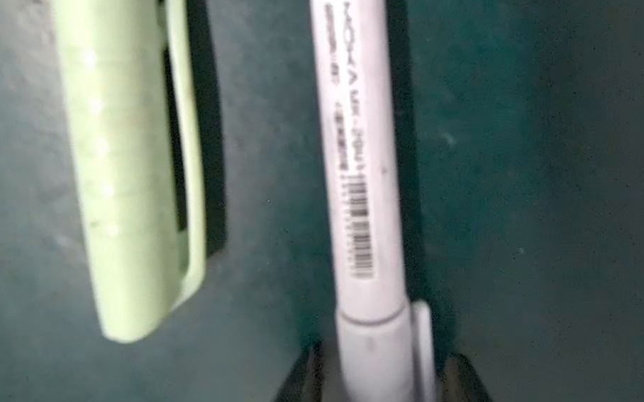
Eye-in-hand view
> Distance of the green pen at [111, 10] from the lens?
~6.6 centimeters
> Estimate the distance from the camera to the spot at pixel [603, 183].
~8.6 centimeters
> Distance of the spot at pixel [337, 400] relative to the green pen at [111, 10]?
~8.1 centimeters
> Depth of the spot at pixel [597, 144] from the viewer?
~8.3 centimeters
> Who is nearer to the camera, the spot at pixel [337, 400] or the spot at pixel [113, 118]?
The spot at pixel [113, 118]
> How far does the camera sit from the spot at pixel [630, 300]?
~9.6 centimeters
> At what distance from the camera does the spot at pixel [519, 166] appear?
~8.5 centimeters
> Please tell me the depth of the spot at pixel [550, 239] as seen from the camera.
~9.1 centimeters
